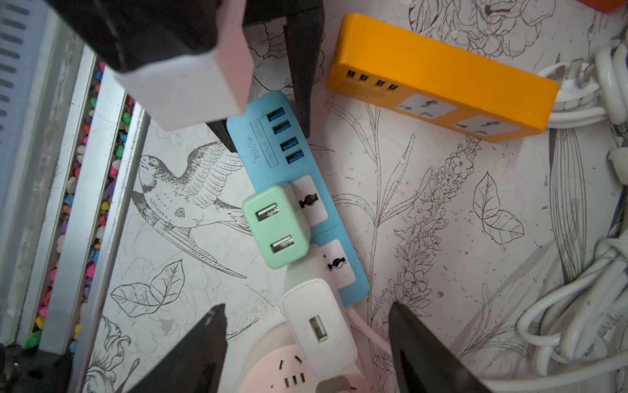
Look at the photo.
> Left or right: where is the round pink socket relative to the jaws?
Left
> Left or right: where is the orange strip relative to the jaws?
Right
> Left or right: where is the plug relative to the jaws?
Left
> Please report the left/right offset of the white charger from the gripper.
0.2 inches right
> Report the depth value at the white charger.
4.4 inches
